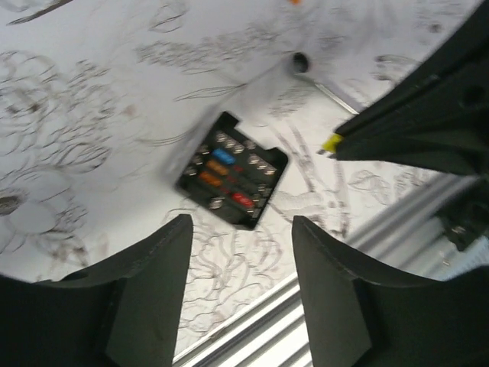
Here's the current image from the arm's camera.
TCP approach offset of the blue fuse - 11.8 cm.
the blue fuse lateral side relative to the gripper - Left.
